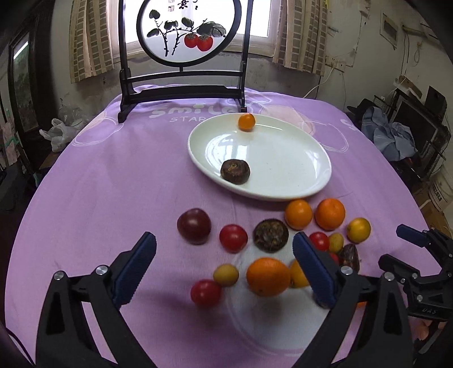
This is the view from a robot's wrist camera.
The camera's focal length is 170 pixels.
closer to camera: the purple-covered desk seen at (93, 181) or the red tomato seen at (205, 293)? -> red tomato
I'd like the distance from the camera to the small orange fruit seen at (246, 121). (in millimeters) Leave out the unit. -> 350
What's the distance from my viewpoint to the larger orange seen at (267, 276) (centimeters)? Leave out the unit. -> 14.0
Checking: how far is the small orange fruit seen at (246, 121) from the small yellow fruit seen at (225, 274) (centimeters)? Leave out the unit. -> 30.1
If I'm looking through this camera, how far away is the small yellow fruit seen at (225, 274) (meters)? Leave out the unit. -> 0.154
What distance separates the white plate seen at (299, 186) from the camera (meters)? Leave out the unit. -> 0.260
